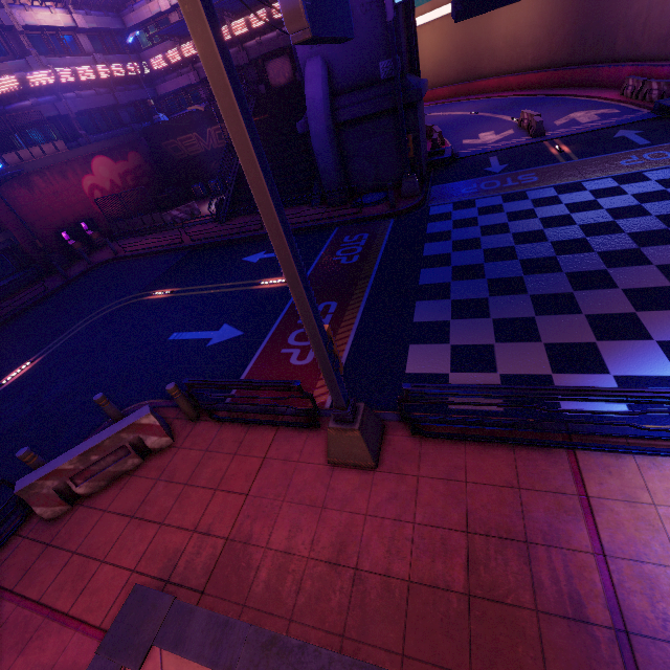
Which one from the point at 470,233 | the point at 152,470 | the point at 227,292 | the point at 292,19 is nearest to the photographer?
the point at 292,19

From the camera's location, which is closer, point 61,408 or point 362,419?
point 362,419

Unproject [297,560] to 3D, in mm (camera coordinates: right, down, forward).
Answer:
(-525, 3186, 4730)

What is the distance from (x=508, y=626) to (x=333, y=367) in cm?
351

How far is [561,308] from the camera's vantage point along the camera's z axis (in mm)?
7621

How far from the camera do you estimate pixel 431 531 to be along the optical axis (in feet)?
15.1

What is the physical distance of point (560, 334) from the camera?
23.0 feet

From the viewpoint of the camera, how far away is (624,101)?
19562 mm

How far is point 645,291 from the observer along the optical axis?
7363mm

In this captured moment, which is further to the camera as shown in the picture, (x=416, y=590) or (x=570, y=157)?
(x=570, y=157)

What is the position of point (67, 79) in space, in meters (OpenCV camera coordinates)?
(-18.45, -17.66, 23.11)

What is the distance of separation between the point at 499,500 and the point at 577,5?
37.0 m

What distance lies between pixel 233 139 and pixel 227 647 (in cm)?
577

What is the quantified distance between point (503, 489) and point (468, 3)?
15.3 metres

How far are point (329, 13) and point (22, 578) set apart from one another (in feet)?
33.3

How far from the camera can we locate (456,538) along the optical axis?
4.45m

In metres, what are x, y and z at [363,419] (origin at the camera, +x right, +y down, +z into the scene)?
(0.47, 1.37, 5.43)

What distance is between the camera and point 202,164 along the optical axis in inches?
1144

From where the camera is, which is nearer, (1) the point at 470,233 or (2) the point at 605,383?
(2) the point at 605,383

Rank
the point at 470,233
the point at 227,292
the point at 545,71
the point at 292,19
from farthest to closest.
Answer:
the point at 545,71 > the point at 227,292 > the point at 470,233 > the point at 292,19

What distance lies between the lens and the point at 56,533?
6.12 m

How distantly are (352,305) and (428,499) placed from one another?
6104 mm

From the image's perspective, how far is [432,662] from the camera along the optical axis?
11.8 ft
